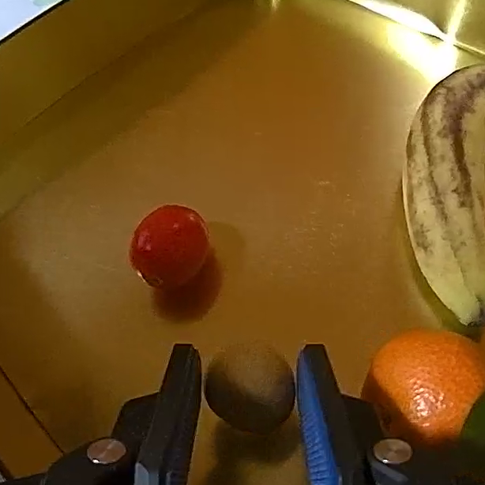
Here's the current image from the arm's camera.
Operator: In top-left-origin pixel coordinates, is the y of the red tomato located at 170,246 minus the y of the brown kiwi positive or negative?
Options: negative | positive
Robot: negative
Operator: To back away from the spotted banana, should the gripper move toward the right or left side of the image?
Options: left | right
Robot: left
Operator: To make the red tomato located at 170,246's bounding box enclose the spotted banana as well, do you extend it on the left or right side?
Options: left | right
Robot: right
Operator: If someone who confuses left with right were asked to point at the object on the right here, which would they point at, the red tomato located at 170,246 or the brown kiwi?
Options: the brown kiwi | the red tomato
Robot: the red tomato
